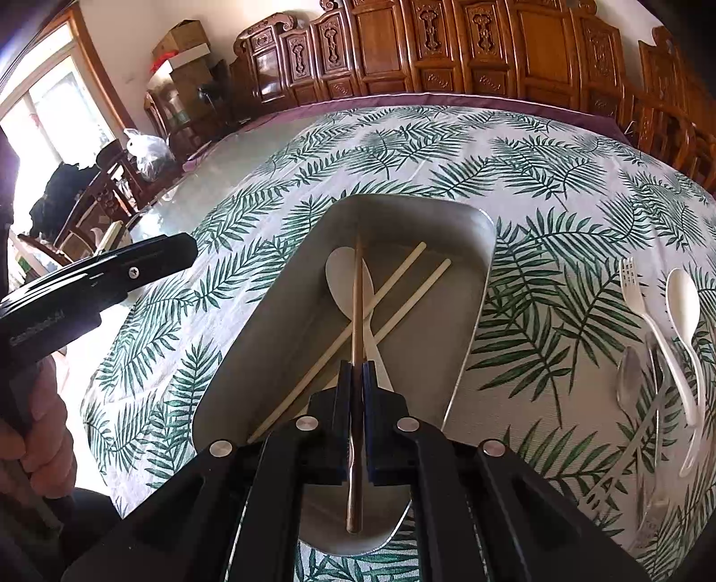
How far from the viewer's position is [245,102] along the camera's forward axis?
131.4cm

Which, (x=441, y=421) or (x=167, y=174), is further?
(x=167, y=174)

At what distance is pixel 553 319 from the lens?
157mm

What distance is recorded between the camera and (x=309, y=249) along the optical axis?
188mm

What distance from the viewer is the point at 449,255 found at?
0.201m

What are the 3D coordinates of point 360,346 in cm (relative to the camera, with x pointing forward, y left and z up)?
(13.0, -0.2, -2.1)

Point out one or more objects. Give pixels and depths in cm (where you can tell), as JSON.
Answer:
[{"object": "dark chopstick", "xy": [356, 305], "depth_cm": 14.8}, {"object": "clear spoon", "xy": [631, 380]}, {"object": "white fork", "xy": [639, 300]}, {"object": "white spoon", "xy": [346, 278], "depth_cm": 20.2}]

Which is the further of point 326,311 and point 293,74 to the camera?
point 293,74

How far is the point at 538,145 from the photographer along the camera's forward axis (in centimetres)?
28.6

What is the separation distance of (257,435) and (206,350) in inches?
4.08

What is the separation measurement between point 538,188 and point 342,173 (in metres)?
0.245

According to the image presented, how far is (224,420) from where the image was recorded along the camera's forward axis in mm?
142

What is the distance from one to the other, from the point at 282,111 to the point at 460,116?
4.069ft

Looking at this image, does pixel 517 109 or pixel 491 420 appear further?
pixel 517 109

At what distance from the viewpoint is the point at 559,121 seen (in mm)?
538

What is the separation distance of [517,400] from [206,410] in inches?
7.15

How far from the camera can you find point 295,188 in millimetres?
343

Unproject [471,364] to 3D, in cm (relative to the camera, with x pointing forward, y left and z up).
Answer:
(15.9, -7.2, -3.9)
